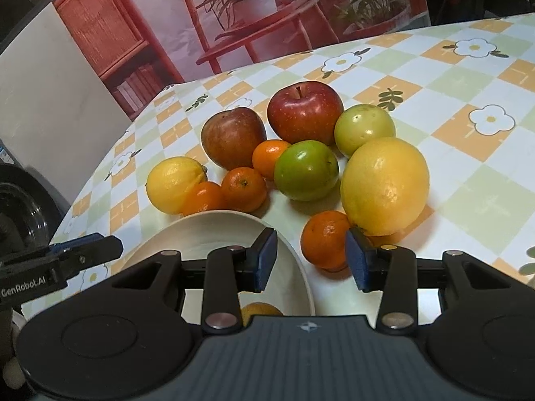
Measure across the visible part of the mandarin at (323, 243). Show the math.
Physical size ≈ 3.7 cm
Endpoints: (321, 269), (327, 210)
Apparent size = √((327 − 321)² + (269 − 210)²) = 59 px
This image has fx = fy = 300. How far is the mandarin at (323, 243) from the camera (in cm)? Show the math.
Depth = focal length × physical size / apparent size = 300 × 3.7 / 59 = 18.8 cm
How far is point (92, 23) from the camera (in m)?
0.62
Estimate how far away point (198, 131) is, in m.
0.41
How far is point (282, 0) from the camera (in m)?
0.87
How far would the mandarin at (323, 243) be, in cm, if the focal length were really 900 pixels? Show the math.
Depth = focal length × physical size / apparent size = 900 × 3.7 / 59 = 56.4 cm
